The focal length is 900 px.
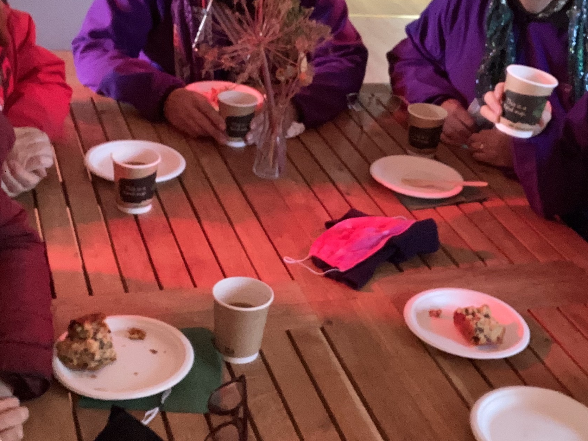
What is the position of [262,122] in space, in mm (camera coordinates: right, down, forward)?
(-70, -220, 2007)

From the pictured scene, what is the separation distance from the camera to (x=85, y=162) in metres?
1.99

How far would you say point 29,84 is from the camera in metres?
2.16

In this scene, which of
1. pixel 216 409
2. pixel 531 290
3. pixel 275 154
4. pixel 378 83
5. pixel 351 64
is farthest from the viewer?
pixel 378 83

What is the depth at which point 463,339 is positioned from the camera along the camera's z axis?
1513 mm

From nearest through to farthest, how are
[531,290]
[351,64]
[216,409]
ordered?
1. [216,409]
2. [531,290]
3. [351,64]

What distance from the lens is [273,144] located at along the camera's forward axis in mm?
1995

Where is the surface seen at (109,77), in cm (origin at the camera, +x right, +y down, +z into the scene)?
(-47, -37, 232)

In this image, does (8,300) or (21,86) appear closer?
(8,300)

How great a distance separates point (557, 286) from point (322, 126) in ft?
2.78

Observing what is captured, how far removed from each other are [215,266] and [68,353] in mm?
384

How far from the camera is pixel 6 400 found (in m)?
1.25

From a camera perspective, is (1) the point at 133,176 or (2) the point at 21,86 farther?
(2) the point at 21,86

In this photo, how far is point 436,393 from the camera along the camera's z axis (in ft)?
4.57

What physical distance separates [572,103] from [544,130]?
536 millimetres

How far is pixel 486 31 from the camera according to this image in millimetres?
2495

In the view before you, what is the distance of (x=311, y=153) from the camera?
218 cm

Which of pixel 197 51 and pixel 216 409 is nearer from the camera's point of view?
pixel 216 409

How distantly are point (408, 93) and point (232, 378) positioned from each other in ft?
4.38

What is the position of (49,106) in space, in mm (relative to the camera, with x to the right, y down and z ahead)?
(-572, -267, 2116)

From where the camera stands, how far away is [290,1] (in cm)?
183

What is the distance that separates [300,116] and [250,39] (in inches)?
18.5

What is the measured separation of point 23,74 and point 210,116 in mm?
466
